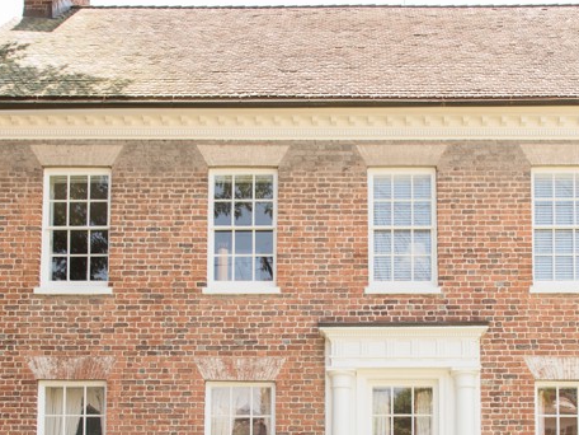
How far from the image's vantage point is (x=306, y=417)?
47.9 ft

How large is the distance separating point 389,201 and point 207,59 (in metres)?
3.78

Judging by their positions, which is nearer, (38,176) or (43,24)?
(38,176)

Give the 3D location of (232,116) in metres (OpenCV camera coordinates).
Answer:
(-0.76, -1.37, 15.21)

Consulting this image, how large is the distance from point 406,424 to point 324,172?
3.60 metres

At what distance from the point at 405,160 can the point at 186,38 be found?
15.9 feet

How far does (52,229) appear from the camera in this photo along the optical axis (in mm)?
15358

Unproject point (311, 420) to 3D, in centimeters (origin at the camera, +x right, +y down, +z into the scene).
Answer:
(29, 270, 1460)

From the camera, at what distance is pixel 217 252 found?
50.1 ft

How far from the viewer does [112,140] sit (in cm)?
1544

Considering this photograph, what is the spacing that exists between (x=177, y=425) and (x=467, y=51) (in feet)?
23.3

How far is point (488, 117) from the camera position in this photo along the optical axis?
15.0 metres

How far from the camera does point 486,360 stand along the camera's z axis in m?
14.5

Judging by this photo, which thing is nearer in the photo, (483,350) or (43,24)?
(483,350)

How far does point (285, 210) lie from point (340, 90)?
1810mm

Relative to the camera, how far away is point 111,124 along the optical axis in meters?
15.4

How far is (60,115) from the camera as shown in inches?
604

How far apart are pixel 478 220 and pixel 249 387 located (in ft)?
12.6

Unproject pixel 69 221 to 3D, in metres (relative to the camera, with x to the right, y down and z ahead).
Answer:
(-3.03, 0.07, 15.45)

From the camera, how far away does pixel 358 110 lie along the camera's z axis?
15.0m
